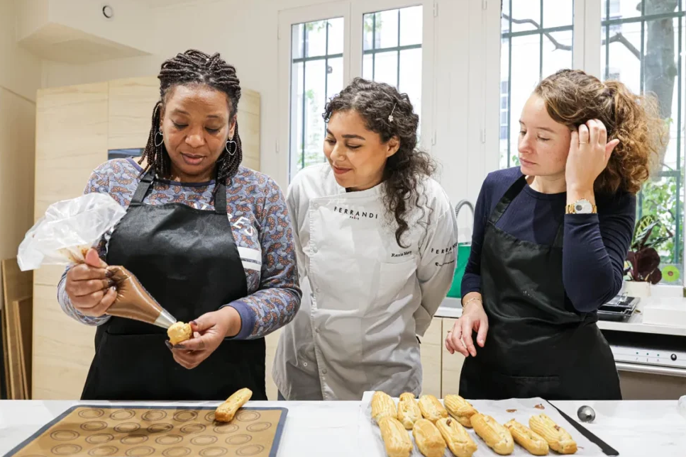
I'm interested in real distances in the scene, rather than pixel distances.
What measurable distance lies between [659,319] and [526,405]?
58.6 inches

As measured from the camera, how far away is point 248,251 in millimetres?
1312

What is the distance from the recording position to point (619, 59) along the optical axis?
3.12 meters

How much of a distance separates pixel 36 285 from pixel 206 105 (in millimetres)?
3189

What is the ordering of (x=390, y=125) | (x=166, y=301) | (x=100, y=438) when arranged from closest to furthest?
(x=100, y=438) < (x=166, y=301) < (x=390, y=125)

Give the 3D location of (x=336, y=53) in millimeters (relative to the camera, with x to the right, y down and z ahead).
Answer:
(-44, -1221, 3859)

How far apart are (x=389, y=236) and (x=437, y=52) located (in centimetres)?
221

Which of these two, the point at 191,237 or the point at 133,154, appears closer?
the point at 191,237

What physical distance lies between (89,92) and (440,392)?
9.74 feet

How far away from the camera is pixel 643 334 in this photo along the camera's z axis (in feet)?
8.22

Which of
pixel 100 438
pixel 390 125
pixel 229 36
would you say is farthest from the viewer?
pixel 229 36

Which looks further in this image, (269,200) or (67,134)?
(67,134)

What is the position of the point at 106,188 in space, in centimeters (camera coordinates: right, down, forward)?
(-55, -9, 130)

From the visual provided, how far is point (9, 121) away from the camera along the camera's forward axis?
397 cm

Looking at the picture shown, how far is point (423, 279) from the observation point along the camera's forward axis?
1.71 metres

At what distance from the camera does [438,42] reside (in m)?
3.48

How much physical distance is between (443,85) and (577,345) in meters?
2.44

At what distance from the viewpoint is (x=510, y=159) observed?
338 cm

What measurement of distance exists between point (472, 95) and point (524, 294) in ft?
7.55

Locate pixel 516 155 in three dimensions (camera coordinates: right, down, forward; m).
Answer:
(1.05, -0.44, 3.34)

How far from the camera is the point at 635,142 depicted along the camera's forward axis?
51.8 inches

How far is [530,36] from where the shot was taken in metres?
3.31

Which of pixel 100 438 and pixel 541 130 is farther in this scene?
pixel 541 130
